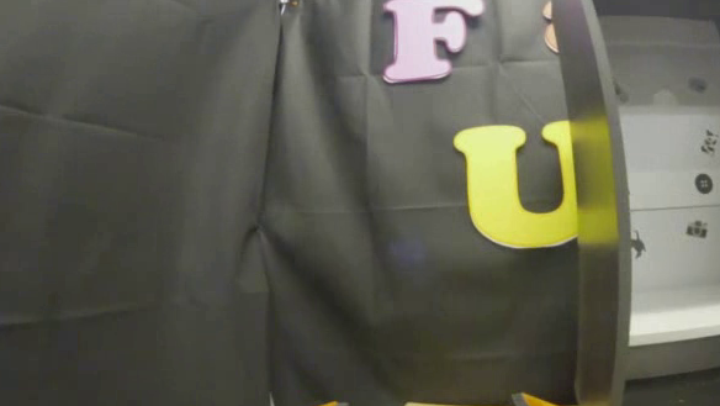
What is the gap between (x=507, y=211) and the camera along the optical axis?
0.829 metres

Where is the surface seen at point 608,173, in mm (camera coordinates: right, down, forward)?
(280, -40, 383)

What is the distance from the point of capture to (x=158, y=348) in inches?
28.21

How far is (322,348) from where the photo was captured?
3.226 ft

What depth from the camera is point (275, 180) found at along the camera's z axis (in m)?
1.055

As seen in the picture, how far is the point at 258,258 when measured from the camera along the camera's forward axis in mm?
1020

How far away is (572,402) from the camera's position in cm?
72.1

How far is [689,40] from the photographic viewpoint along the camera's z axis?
1.781 feet

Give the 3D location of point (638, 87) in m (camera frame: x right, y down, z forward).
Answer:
(0.531, -0.266, 0.598)

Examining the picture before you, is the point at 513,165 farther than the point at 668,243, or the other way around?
the point at 513,165

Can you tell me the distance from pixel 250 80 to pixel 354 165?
0.440 m

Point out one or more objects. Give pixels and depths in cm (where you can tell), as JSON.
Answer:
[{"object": "white shelf", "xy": [716, 310], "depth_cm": 36.6}, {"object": "dark cabinet", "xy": [593, 252]}]

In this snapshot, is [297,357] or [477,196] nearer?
[477,196]

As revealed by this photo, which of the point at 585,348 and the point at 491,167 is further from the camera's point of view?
the point at 491,167

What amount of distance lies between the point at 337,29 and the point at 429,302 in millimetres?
927

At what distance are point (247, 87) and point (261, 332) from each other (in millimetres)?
773

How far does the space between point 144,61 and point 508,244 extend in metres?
0.969

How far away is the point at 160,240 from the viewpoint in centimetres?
78.7
